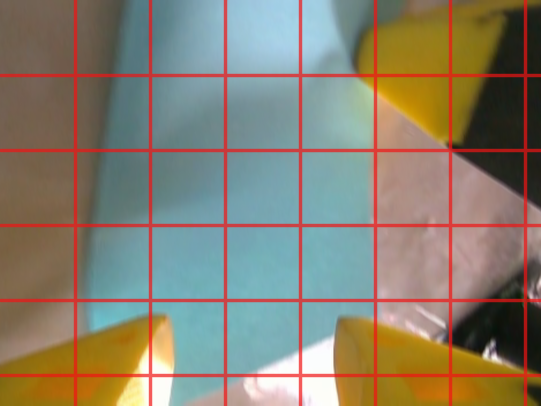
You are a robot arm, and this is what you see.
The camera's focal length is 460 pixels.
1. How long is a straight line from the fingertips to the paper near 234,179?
approx. 2 inches
